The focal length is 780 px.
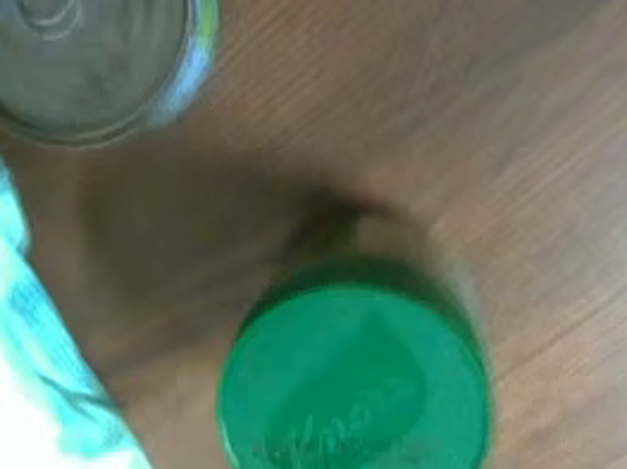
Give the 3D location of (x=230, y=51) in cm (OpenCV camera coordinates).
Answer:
(-2.6, -5.7, 24.5)

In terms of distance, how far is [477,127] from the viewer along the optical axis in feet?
0.789

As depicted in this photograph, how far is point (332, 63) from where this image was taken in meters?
0.242

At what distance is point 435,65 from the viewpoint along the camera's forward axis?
238mm

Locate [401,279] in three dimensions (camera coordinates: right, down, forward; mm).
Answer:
(21, 11, 181)

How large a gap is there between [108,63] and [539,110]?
5.04 inches

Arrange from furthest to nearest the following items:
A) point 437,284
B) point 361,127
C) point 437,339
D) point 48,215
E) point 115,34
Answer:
point 48,215, point 361,127, point 115,34, point 437,284, point 437,339

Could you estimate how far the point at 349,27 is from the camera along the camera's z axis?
23.9 centimetres

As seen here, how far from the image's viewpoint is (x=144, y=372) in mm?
274

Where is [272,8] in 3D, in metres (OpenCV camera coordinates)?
(-0.012, -0.069, 0.240)

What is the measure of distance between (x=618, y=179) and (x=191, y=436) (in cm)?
17.0

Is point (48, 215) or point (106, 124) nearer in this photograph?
point (106, 124)

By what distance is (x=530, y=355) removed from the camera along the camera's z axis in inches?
10.02

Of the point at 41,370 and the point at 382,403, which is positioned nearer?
the point at 382,403

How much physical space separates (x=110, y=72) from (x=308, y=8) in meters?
0.063

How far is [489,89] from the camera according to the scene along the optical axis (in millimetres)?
238

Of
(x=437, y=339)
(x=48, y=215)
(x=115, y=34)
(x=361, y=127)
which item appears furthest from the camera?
(x=48, y=215)

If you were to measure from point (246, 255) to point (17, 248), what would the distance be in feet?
0.239

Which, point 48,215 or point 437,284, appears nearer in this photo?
point 437,284

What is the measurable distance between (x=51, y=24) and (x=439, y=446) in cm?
15.4

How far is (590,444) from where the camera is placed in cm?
25.9

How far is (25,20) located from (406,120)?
0.376 feet

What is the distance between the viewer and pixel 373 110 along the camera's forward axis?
0.243 m
